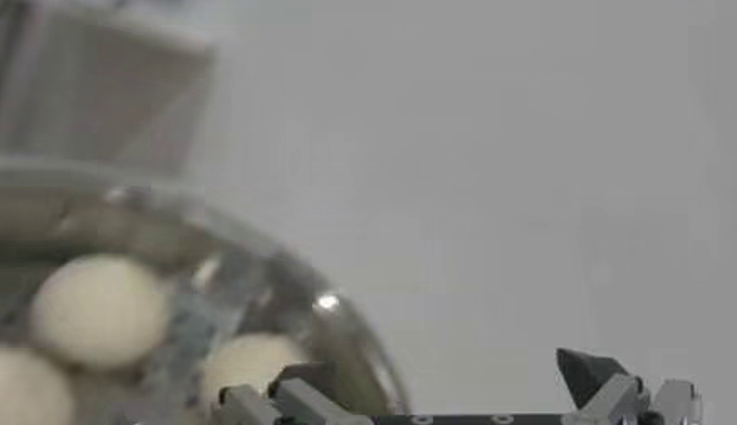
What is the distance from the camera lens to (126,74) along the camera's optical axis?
107.1 centimetres

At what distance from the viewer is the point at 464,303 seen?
568mm

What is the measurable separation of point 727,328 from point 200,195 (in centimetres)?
73.0

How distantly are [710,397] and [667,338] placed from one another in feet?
0.19

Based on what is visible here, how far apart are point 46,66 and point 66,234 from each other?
109.9cm

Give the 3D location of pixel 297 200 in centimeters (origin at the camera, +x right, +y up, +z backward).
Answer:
(-9.1, 1.5, -74.4)

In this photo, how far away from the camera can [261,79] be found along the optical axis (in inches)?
32.34

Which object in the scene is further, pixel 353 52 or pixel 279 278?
pixel 353 52

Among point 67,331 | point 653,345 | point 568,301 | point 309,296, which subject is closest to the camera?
point 67,331

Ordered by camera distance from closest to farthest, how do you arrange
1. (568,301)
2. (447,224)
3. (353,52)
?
(568,301)
(447,224)
(353,52)

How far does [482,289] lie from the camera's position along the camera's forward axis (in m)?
0.56

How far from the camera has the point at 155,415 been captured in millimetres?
333

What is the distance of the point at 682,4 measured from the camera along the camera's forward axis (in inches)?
18.32

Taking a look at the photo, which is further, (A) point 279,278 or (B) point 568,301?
(B) point 568,301

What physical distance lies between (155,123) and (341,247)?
19.29 inches

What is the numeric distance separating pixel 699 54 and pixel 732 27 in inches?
1.27

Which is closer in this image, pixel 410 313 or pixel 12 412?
pixel 12 412

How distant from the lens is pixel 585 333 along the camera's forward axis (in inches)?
19.09

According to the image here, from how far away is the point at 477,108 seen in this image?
587mm

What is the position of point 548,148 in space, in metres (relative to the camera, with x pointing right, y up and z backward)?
(0.177, 0.063, -0.531)

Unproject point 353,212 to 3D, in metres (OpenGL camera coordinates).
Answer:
(-0.017, 0.000, -0.680)

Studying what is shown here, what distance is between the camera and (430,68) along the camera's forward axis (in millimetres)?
633

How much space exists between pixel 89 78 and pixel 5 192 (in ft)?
3.03
